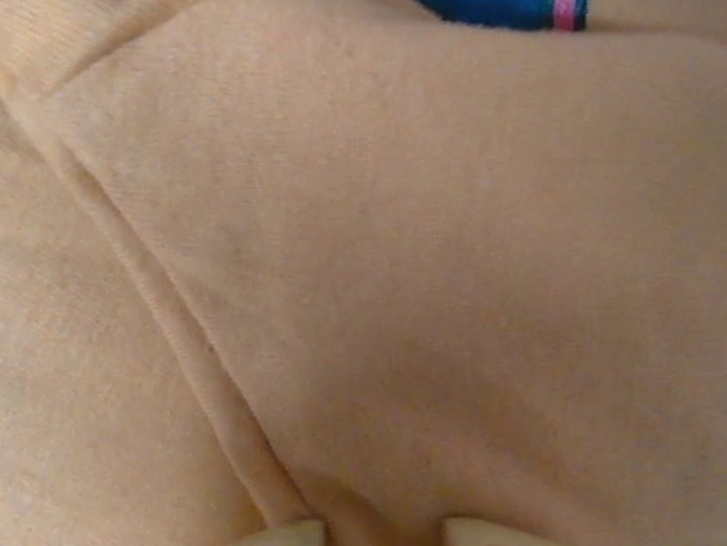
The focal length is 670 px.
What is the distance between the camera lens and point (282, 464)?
92 millimetres

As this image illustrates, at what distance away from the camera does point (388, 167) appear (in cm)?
9.0

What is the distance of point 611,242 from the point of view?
9.5 centimetres

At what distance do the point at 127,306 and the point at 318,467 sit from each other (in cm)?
3.3

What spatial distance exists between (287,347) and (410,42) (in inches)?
1.72

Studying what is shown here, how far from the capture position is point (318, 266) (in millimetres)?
90

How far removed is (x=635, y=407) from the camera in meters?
0.098

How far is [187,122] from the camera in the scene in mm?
86

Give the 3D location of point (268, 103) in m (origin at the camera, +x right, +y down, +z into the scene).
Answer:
(-0.012, -0.022, 0.087)

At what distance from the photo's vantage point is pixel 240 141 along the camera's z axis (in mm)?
87

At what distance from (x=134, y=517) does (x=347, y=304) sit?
0.041 metres

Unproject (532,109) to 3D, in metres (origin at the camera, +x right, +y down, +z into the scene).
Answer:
(0.023, -0.023, 0.092)

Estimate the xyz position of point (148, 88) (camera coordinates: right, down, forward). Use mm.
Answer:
(-27, -23, 85)

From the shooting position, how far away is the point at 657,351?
0.098 metres

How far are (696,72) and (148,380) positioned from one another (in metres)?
0.087

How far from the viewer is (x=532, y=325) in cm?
9.5

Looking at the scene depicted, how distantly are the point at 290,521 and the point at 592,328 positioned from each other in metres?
0.051
